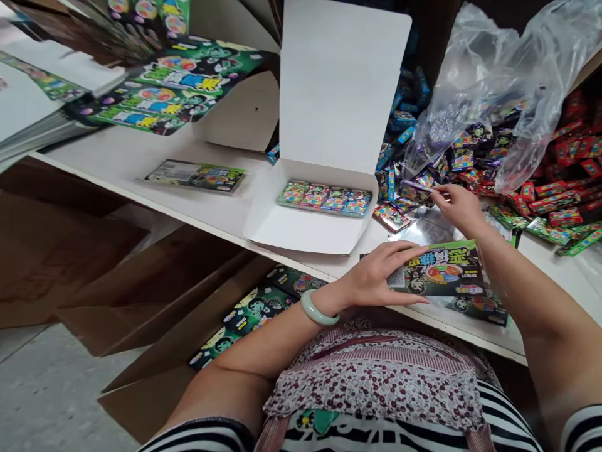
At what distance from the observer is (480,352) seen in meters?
0.275

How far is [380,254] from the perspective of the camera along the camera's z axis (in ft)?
0.788

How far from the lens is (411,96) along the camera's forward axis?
40.5 cm

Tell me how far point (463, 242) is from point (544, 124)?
0.303 metres

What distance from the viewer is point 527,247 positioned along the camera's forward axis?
28.5 centimetres

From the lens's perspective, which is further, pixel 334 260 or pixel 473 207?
pixel 334 260

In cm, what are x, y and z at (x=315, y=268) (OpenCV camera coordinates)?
(2.8, 10.2, 37.8)

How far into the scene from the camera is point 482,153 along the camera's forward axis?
341mm

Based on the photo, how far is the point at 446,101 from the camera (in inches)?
13.64

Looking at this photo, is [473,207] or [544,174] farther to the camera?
[544,174]

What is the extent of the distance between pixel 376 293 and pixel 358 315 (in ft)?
0.714

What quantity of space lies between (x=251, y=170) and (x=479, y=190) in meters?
0.530

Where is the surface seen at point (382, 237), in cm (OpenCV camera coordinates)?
(15.6, 3.1, 37.7)

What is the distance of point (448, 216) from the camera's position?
0.272 meters

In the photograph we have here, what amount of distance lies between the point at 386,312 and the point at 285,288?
16.24 inches

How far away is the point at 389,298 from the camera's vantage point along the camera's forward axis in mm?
226

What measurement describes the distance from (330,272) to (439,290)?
0.202 metres

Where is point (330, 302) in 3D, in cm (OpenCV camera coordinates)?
(3.7, 13.2, 26.6)

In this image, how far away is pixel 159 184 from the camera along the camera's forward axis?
57.3 cm

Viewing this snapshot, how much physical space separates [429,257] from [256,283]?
26.43 inches
